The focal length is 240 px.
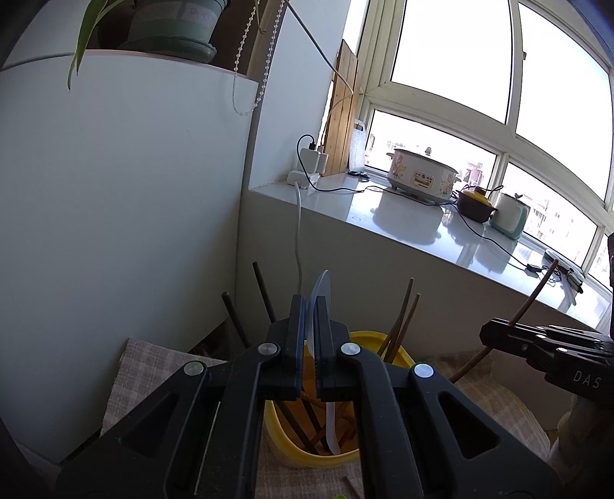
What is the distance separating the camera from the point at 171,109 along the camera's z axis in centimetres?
21.6

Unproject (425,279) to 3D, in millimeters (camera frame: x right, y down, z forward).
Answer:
(189, 59, 342)

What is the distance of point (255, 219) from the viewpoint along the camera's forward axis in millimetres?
435

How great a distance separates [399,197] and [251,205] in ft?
1.605

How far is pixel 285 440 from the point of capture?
115 mm

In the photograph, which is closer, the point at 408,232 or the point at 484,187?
the point at 408,232

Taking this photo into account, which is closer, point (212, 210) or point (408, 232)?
point (212, 210)

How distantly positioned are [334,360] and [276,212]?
14.08 inches

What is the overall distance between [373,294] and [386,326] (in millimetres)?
74

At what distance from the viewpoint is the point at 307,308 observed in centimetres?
12.1

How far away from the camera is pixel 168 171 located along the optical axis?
0.255m

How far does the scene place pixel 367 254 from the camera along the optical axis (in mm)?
369

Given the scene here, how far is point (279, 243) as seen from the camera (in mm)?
429

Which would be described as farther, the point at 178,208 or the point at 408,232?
the point at 408,232

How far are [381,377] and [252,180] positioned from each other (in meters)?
0.414

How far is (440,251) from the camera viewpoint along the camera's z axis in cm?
35.0

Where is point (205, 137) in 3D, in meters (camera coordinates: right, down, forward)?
(-0.145, -0.149, 0.289)
